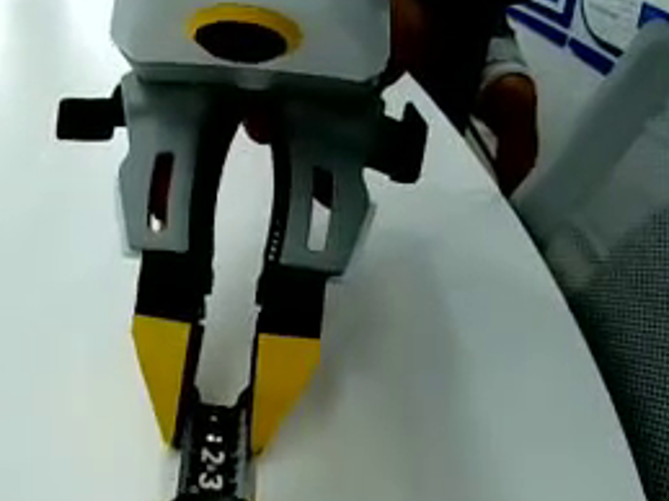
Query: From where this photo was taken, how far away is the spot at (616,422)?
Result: 24.8 centimetres
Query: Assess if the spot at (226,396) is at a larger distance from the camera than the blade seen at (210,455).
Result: yes
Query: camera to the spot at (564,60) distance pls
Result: 187.4 centimetres
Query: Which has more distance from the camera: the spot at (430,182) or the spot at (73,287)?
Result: the spot at (430,182)
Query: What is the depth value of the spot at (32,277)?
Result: 24.7 centimetres
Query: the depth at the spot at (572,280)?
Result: 36.1 centimetres
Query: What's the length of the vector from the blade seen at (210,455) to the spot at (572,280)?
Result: 28.6 centimetres
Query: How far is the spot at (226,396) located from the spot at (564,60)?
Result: 207.2 centimetres
